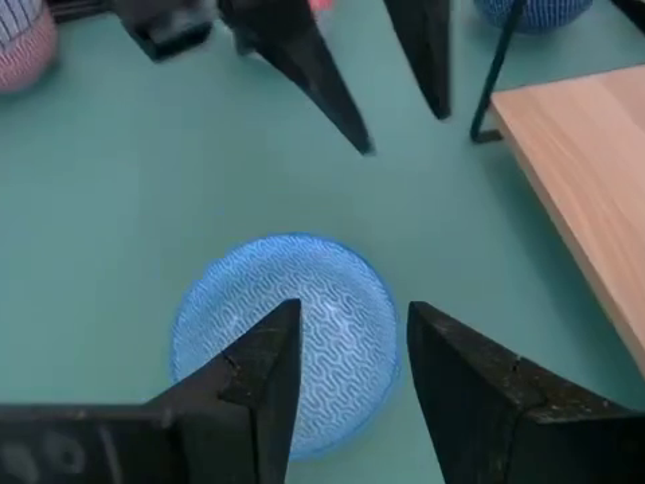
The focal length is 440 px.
Q: Checking: how far is the point at (430, 172) from my camera right now?
[A] 21cm
[B] 36cm
A: B
Q: Ranking the point at (452, 410) and the point at (440, 75) by distance from the camera, which comes out farther?
[A] the point at (452, 410)
[B] the point at (440, 75)
A: B
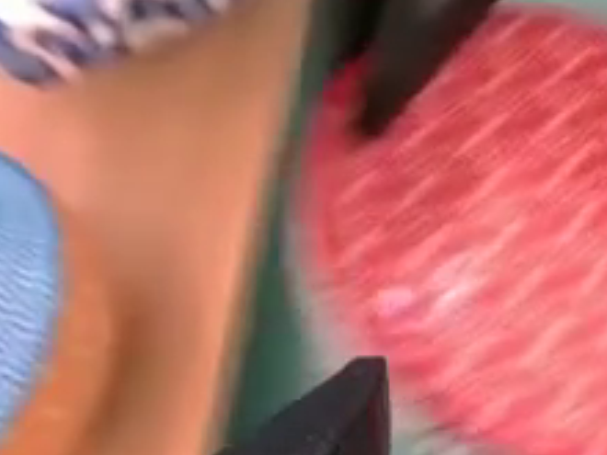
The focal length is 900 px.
Q: Checking: how far is the point at (514, 208) from my camera right now?
[A] 12cm
[B] 18cm
A: B
Q: Ranking the point at (219, 133) and the point at (478, 186) by distance from the camera, which comes out farther?
[A] the point at (478, 186)
[B] the point at (219, 133)
A: B
